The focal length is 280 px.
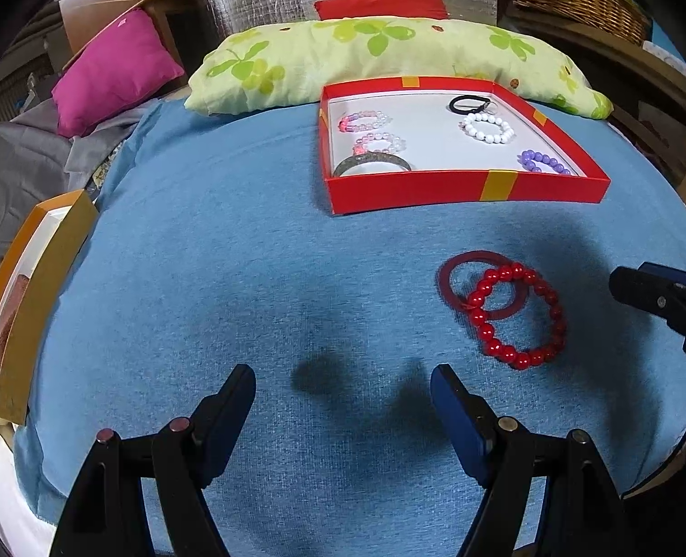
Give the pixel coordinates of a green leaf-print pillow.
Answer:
(386, 56)

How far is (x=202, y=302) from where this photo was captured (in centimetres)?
17.2

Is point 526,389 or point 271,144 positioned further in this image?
point 271,144

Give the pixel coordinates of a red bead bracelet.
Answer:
[493, 346]

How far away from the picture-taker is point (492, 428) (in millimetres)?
67

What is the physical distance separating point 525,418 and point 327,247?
6.17 inches

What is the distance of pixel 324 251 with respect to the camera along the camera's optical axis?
0.590ft

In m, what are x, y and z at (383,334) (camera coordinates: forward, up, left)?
(0.144, -0.030, -0.021)

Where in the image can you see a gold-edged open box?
(32, 310)

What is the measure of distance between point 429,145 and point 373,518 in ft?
0.94

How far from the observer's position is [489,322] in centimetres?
13.6

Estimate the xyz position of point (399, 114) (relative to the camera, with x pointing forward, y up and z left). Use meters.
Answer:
(0.286, 0.196, -0.067)

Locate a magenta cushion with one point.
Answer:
[114,75]

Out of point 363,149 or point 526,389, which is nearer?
point 526,389

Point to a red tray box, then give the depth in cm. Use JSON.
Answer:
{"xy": [432, 190], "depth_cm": 18.1}

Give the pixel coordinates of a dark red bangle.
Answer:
(445, 281)

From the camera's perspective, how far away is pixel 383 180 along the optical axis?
0.17 meters

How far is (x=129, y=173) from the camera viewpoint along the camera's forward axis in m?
0.37

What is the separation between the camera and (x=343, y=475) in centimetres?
10.9

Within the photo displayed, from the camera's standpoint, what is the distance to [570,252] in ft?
0.50

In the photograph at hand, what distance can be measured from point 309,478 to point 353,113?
35.8 cm

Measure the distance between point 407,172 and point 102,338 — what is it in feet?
0.91

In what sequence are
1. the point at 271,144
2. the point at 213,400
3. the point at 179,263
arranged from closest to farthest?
the point at 213,400 < the point at 179,263 < the point at 271,144
